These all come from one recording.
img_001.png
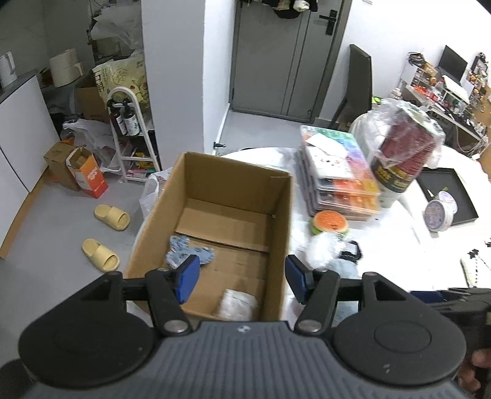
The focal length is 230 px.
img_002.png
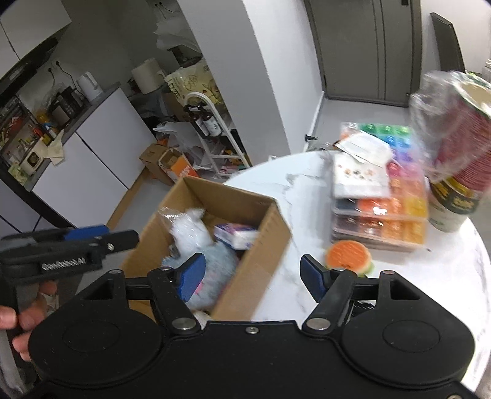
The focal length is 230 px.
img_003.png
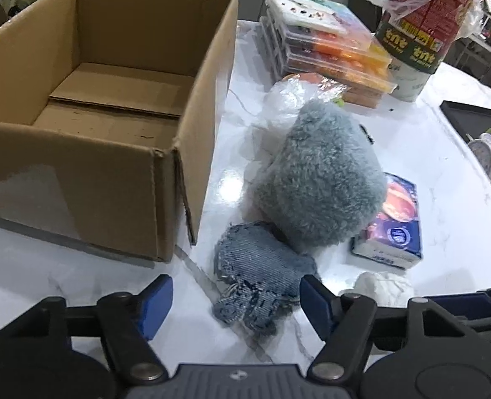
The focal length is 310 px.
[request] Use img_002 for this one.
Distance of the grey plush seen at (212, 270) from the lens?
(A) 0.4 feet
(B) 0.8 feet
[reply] B
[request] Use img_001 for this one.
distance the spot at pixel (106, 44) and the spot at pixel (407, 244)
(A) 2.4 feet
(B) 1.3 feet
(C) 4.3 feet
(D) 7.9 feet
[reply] D
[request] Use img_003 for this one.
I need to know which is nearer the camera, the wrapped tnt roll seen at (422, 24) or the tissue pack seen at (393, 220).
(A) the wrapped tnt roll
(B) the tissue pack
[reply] B
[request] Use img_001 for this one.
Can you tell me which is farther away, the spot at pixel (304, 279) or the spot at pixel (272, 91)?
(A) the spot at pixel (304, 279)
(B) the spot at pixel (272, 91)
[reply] B
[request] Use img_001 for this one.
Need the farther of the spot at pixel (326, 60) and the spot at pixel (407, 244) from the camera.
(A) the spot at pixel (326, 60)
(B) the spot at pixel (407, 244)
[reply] A
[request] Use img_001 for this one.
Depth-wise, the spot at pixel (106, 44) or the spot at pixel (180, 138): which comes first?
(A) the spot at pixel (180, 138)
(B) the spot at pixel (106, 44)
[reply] A
